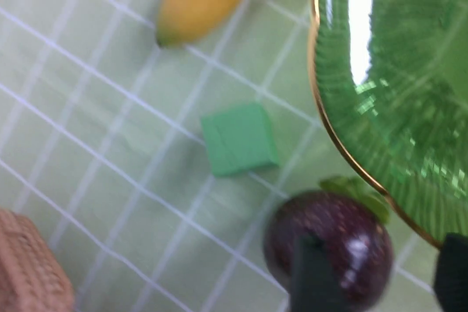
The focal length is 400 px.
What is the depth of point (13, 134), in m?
0.317
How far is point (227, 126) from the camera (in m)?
0.224
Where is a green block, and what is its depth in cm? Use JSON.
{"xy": [240, 138], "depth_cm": 22.2}
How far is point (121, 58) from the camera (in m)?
0.297
